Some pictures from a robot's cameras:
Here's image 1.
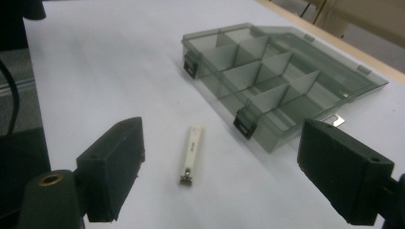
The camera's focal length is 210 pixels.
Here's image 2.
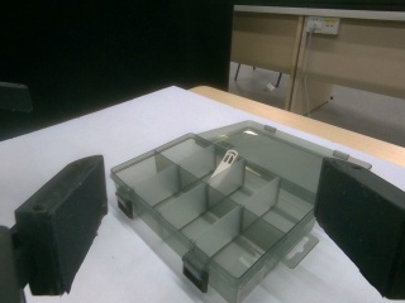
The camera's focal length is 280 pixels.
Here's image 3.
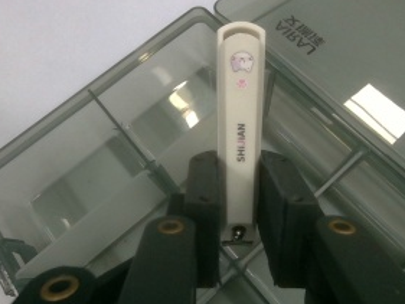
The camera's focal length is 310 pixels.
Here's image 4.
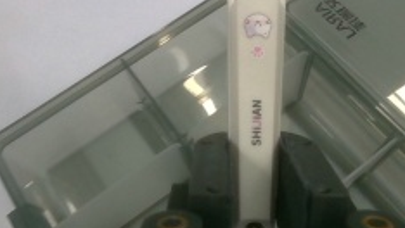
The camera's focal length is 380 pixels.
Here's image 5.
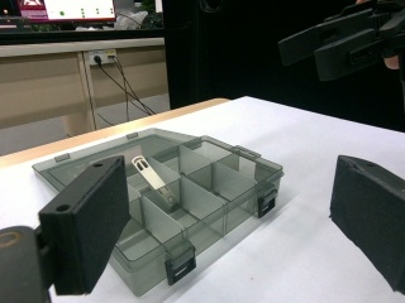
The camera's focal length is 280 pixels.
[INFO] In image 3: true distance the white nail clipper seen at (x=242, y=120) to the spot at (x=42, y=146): 4.0 in.
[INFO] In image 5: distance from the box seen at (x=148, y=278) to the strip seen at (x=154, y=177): 4.8 in.
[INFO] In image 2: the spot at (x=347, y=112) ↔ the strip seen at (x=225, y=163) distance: 79.0 in.
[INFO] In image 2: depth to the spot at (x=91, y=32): 31.6 in.
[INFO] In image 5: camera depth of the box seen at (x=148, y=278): 8.2 in.
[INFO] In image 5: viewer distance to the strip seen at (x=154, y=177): 12.2 in.
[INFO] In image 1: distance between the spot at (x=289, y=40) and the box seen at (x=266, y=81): 7.3 in.
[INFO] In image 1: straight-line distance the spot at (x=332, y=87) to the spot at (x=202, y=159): 7.7 in.
